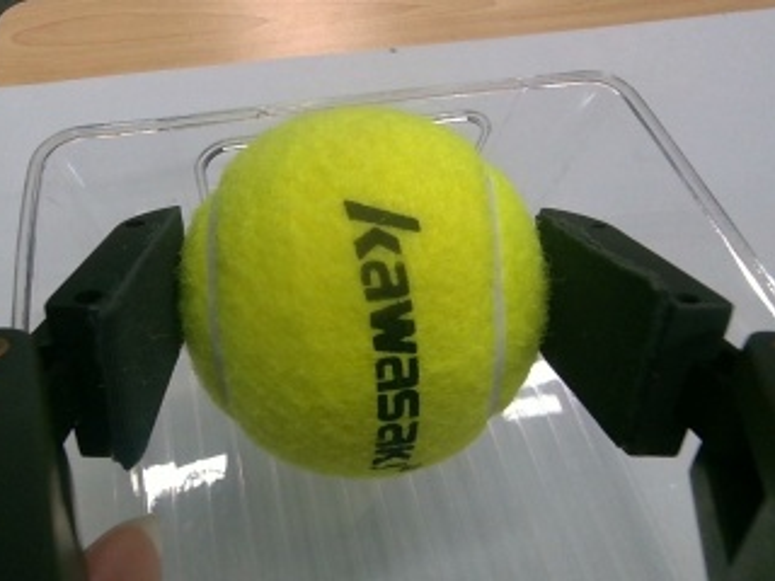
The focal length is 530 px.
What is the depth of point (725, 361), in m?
0.074
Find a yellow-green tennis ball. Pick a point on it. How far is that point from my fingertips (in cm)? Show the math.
Where the fingertips would meet: pixel (347, 268), depth ≈ 10.8 cm
Yellow-green tennis ball: pixel (364, 272), depth ≈ 6.2 cm
Forward = object depth - fingertip depth = 6.2 - 10.8 = -4.6 cm
Right of the fingertips ≈ 0.0 cm
Down from the fingertips ≈ 0.2 cm
Distance = sqrt(forward^2 + right^2 + down^2) = sqrt((-4.6)^2 + 0.0^2 + 0.2^2) = 4.6 cm
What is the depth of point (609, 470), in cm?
16.4
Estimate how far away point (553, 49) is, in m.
0.270
